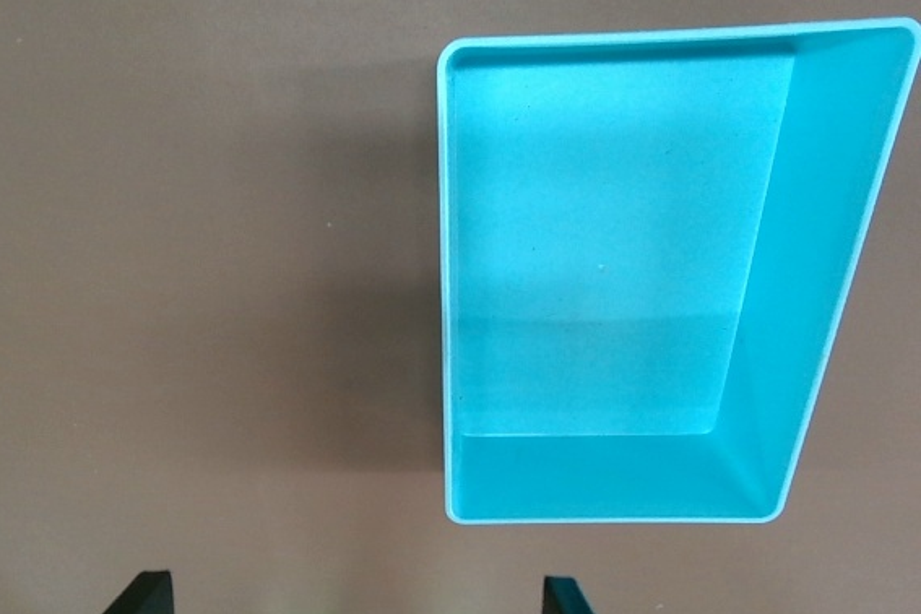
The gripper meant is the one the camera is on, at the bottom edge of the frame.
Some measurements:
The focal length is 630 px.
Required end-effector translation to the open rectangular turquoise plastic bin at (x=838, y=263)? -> 26.9 cm right, 9.4 cm up and 21.4 cm forward
